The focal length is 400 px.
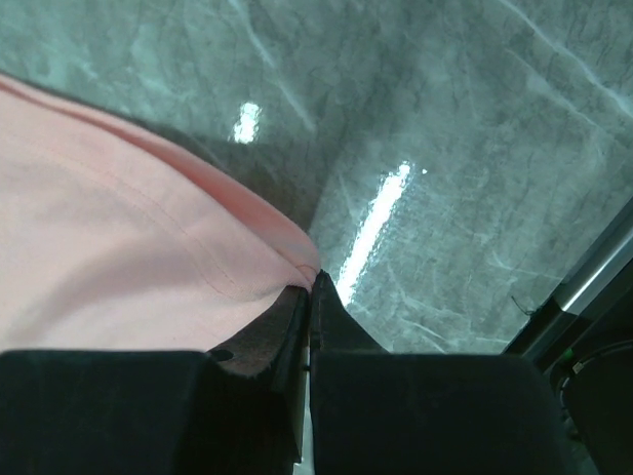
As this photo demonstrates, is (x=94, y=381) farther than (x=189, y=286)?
No

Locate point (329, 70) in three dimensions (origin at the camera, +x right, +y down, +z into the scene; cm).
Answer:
(0.5, -6.5, 15.5)

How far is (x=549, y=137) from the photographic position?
6.28 inches

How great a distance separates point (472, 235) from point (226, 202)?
11.2cm

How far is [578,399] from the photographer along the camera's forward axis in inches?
7.57

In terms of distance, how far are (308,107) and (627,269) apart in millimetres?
166

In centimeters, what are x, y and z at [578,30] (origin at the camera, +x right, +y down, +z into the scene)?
(9.3, -7.4, 13.9)

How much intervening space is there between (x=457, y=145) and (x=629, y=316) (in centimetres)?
12.4

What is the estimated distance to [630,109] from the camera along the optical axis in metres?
0.151

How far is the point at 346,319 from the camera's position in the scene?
99mm

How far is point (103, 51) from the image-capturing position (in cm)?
15.9

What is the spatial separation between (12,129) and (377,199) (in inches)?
6.17

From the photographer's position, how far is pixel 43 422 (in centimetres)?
3.2

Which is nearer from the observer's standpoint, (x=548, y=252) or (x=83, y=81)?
(x=83, y=81)

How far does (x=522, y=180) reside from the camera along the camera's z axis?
0.557ft

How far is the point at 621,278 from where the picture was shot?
0.187 m

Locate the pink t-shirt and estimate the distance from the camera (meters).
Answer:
(113, 267), 0.192 meters
